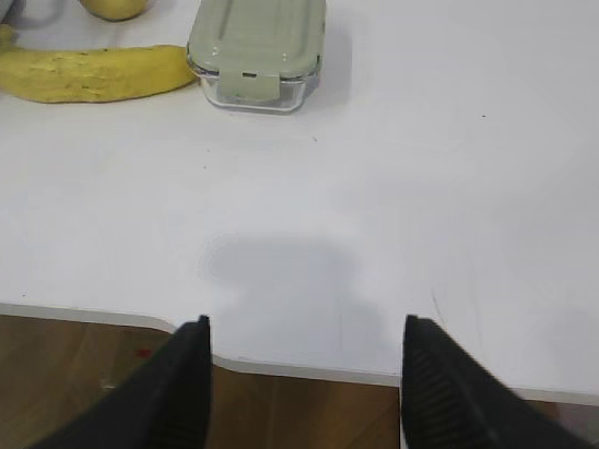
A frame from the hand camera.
To bring the tool in line with the lunch box at pixel (x=256, y=50), nudge it left.
To be level with the lunch box at pixel (x=256, y=50), the gripper must still advance 34.1 cm.
In this camera frame, the fingers aim at the lunch box at pixel (x=256, y=50) once they move up.
